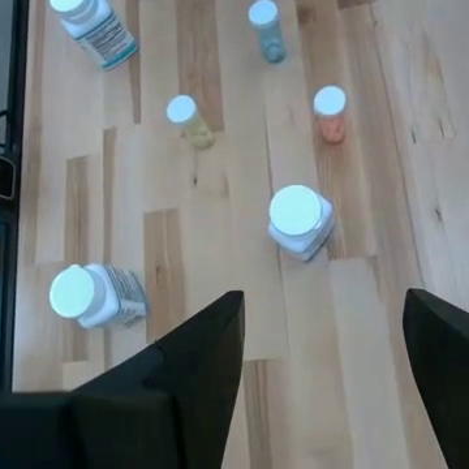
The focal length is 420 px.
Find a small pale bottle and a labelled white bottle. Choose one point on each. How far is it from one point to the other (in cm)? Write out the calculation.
Small pale bottle: pixel (184, 116), depth ~ 37.1 cm
Labelled white bottle: pixel (302, 222), depth ~ 30.9 cm
Offset across the image ~ 14.0 cm
Depth offset = 37.1 - 30.9 = 6.2 cm
Distance = sqrt(offset across the image**2 + depth offset**2) = sqrt(14.0**2 + 6.2**2) = 15.3 cm
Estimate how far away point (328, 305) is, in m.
0.37
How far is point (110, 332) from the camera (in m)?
0.40
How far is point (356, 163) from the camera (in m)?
0.40
